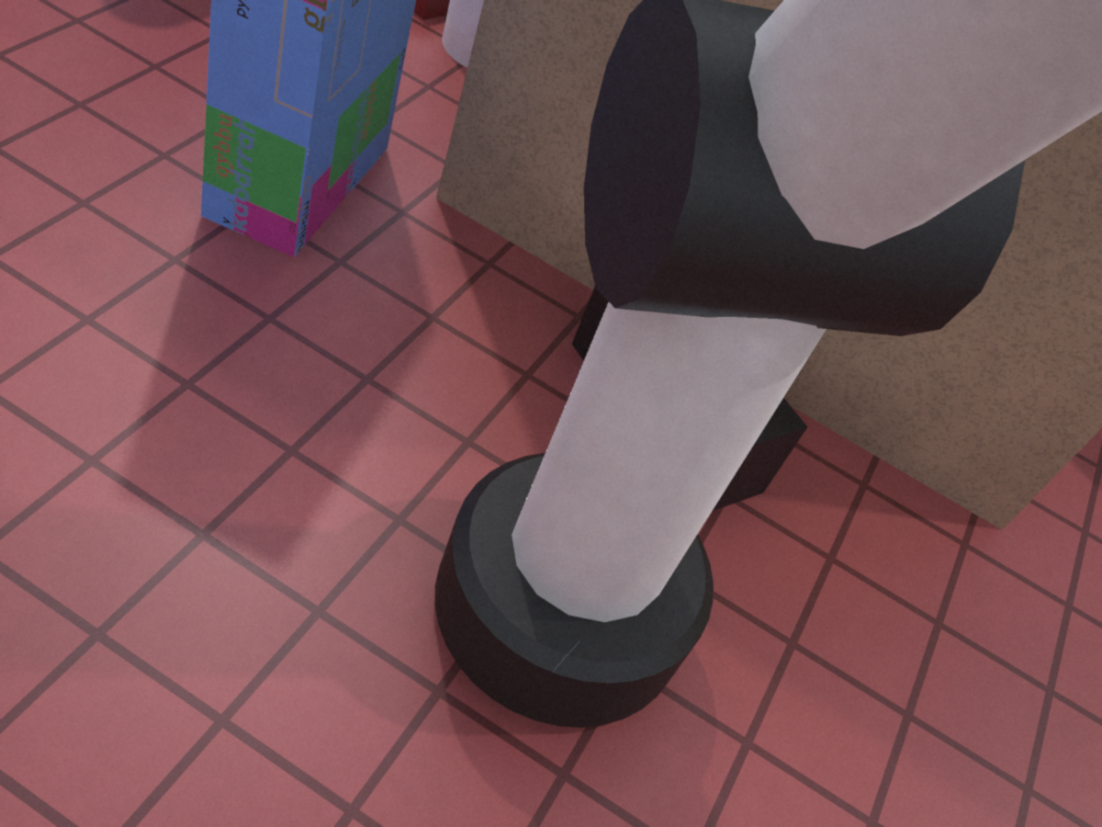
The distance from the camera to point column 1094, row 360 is thirty-seven centimetres.
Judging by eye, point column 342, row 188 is forty-four centimetres from the camera.
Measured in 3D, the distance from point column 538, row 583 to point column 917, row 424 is eighteen centimetres.
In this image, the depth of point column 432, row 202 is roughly forty-six centimetres.
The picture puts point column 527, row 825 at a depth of thirty centimetres.
